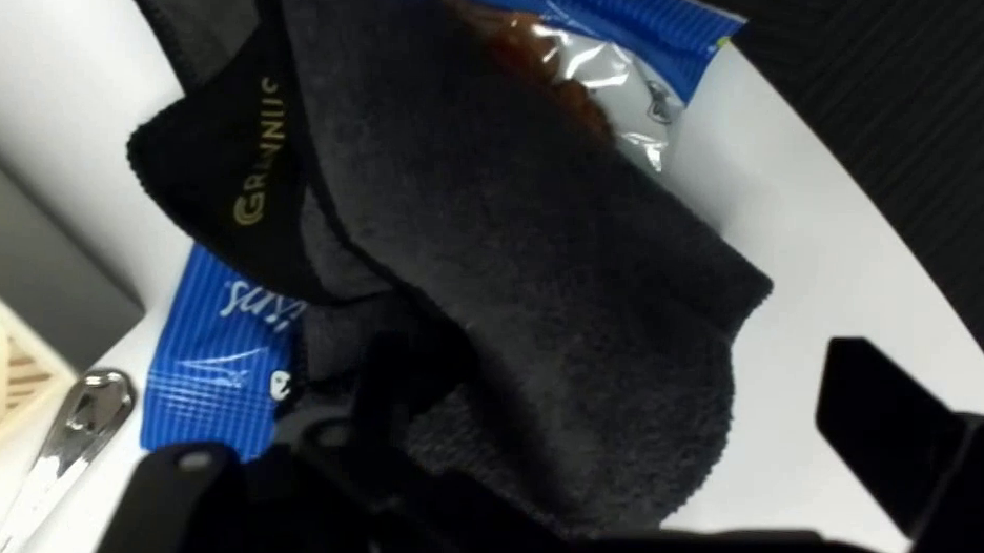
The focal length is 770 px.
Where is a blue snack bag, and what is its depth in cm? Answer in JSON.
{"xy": [219, 379], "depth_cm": 23.7}
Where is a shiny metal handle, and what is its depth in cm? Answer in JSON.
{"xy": [97, 405], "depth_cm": 24.9}
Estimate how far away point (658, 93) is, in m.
0.245
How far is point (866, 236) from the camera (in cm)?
27.0
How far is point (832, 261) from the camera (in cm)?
27.2
